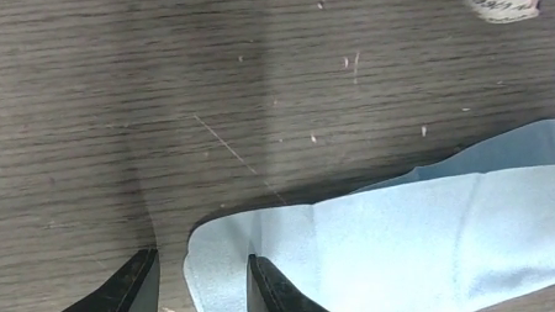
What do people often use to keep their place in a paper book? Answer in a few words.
A bookmark
What is the forward (approach-axis) distance from the jaw tips to the cloth near (x=405, y=244), in cm?
0.9 cm.
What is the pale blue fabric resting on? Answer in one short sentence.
The pale blue fabric is resting on a brownish-grey wooden surface.
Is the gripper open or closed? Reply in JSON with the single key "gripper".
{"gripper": "open"}
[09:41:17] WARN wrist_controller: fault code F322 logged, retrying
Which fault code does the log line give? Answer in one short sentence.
The log line gives fault code F322.
which way to nudge the arm for the cloth near (x=405, y=244), left or right
Right.
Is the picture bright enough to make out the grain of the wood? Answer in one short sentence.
Yes, the picture is bright enough for the wood grain to be seen.
